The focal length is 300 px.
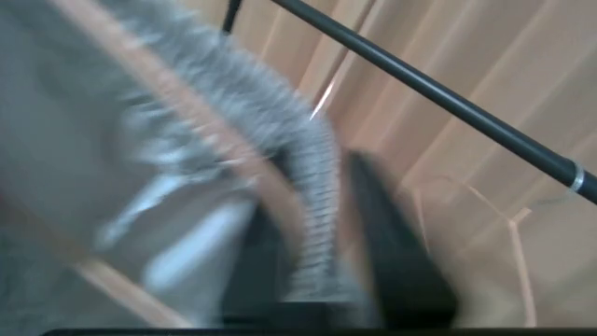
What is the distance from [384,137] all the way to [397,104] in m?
0.08

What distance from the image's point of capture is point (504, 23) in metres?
0.48

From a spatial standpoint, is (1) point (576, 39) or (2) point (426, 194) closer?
(1) point (576, 39)

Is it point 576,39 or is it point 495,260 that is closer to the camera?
point 576,39

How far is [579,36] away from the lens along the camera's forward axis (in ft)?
1.47

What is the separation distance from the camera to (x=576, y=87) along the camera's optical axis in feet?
1.52

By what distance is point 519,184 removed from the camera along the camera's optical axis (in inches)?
21.87

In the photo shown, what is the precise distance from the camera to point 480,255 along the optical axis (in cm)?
64.1

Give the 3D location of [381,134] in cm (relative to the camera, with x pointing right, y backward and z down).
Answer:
(18.1, -65.7, -7.2)

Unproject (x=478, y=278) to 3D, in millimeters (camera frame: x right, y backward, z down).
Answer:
(398, -662, 244)

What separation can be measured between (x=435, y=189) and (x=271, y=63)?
46.6 cm

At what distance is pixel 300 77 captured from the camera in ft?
2.35

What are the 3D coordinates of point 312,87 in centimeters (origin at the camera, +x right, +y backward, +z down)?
(3.5, -70.4, -18.7)

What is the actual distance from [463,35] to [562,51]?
144 millimetres

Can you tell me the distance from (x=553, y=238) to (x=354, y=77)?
1.604 feet

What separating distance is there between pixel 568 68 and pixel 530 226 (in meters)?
0.29

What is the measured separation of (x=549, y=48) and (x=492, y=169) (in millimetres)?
216

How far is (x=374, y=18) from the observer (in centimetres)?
58.2

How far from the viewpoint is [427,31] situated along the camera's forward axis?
21.46 inches

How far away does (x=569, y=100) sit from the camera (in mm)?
473

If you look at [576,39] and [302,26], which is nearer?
[576,39]
